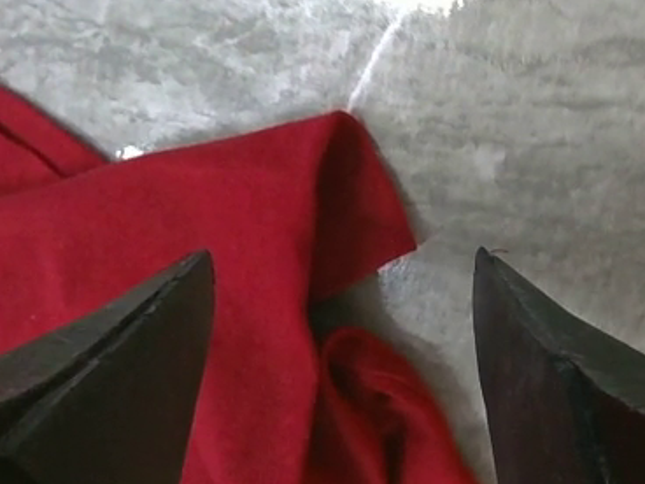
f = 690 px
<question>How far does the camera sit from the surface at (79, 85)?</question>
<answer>20.4 centimetres</answer>
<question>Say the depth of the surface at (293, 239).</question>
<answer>16.5 centimetres</answer>
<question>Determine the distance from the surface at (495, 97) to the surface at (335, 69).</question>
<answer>4.0 centimetres</answer>
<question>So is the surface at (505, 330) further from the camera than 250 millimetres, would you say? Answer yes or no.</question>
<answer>no</answer>
